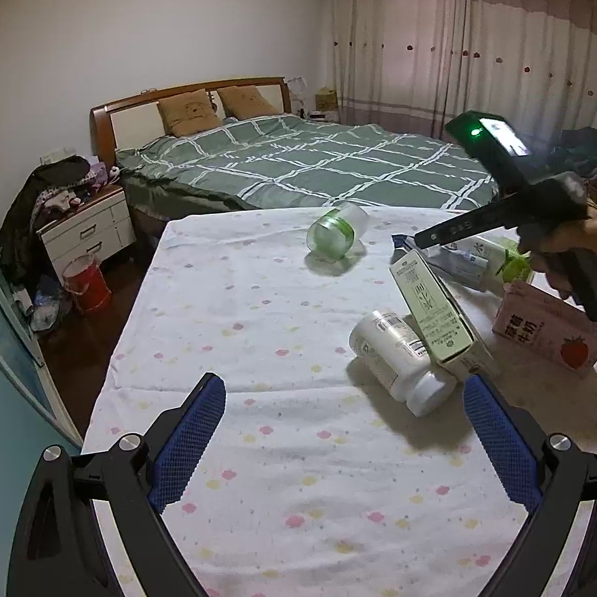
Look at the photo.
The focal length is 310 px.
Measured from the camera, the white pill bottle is 215mm away.
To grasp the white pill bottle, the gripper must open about 42mm.
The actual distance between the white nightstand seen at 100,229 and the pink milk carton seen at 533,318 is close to 1935mm.
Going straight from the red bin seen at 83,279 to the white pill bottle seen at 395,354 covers 1645mm.
